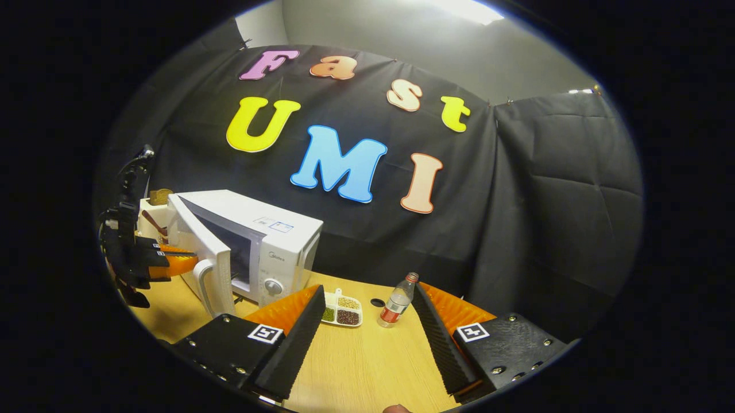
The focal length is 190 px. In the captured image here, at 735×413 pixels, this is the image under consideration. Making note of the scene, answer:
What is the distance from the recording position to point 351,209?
2.395ft

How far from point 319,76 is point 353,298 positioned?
3.617 ft

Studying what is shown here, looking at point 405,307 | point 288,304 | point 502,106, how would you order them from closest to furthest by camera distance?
1. point 288,304
2. point 405,307
3. point 502,106

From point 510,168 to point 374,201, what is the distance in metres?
0.712

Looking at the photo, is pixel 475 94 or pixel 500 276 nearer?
pixel 500 276

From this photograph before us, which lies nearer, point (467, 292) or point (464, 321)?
point (464, 321)

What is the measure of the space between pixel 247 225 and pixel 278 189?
399 mm

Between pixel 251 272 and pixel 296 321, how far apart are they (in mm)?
328

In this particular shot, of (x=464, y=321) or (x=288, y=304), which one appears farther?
(x=288, y=304)

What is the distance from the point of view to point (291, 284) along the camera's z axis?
0.317 m

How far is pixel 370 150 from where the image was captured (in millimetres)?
721

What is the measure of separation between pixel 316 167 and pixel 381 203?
1.040ft

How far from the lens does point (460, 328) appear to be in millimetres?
65

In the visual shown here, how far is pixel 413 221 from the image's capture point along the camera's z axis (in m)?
0.768

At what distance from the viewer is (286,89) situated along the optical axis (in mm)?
626

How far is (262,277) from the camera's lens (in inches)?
11.97

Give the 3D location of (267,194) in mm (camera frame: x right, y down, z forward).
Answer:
(-414, -80, 673)

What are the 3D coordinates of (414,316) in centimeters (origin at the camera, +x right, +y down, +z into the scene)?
(15.3, 39.2, 49.3)

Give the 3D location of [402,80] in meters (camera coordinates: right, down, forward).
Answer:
(0.188, -0.792, 0.725)

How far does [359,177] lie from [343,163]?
0.094 metres

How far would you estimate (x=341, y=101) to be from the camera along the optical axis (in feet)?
2.233

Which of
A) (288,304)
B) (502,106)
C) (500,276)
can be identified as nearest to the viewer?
(288,304)

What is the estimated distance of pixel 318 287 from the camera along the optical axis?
137 millimetres
